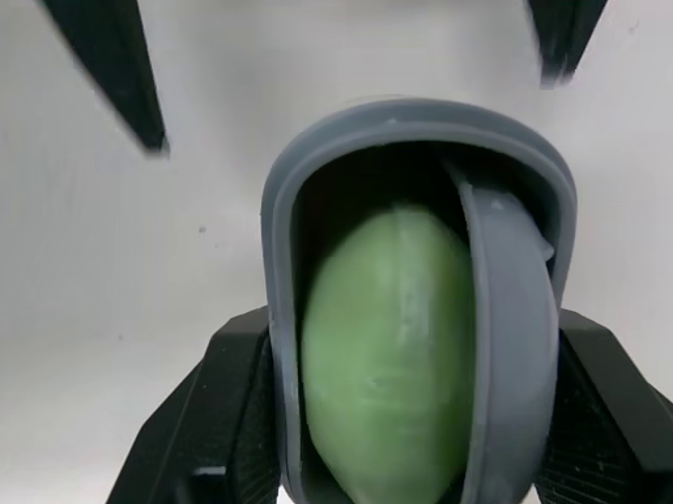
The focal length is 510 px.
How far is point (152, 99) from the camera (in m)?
0.087
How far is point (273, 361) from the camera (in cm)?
6.9
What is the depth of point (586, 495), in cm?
6.3
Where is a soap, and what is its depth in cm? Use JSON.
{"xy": [390, 314], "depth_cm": 5.8}
